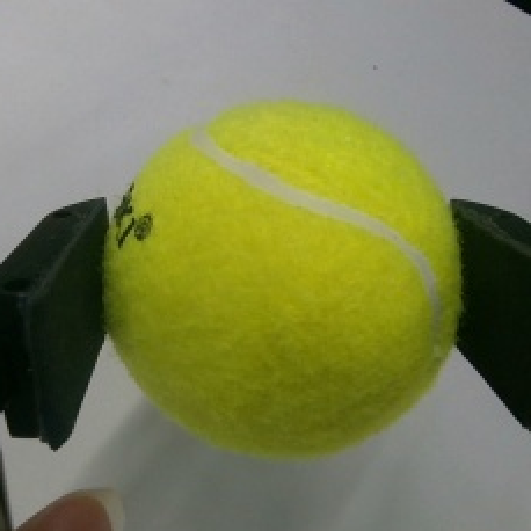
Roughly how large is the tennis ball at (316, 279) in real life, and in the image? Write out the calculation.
Real size ≈ 6.6 cm
Edge pixels: (105, 279), (460, 279)
Size in pixels = 460 − 105 = 355 px
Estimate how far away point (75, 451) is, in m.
0.15
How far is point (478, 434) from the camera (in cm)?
17.2
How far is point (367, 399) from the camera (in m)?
0.09
